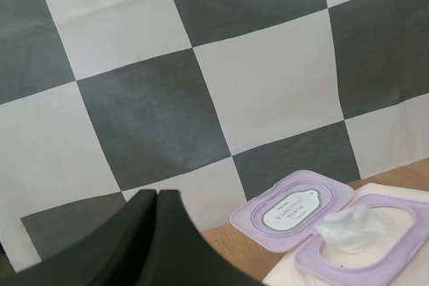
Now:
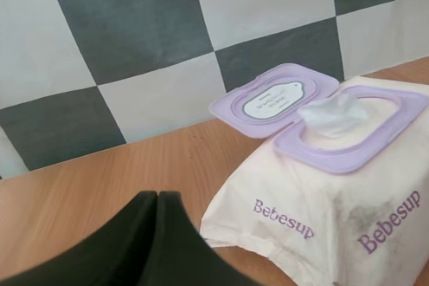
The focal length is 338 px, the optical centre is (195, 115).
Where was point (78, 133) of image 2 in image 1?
hidden
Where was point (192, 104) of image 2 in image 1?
[212, 207]
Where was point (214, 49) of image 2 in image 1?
[232, 154]
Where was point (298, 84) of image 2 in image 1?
[314, 192]
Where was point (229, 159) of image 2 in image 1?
[252, 266]
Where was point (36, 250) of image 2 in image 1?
out of view
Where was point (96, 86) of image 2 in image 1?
[120, 192]
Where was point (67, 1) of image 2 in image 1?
[97, 116]
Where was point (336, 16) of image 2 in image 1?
[345, 119]
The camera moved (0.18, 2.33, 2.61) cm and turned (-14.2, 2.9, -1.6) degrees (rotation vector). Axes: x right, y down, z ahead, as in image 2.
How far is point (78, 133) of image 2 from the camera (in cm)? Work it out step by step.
Match in image 1: hidden, so can't triangulate
Depth by eye ~ 46.0 cm
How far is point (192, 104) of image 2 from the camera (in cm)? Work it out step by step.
Match in image 1: (212, 207)
Lens distortion: small
With the camera's turn undone = (212, 207) rotated by (14.2, -2.9, 1.6) degrees = (193, 121)
Shift in y = 121 - 104 = 17 px
Pixels from centre = 121 - 115 = 6 px
Depth = (focal length * move down - pixels from centre * move ahead) / shift = (338 * 2.33 - 6 * 2.61) / 17 = (787.54 - 15.66) / 17 = 771.88 / 17 = 45.4 cm
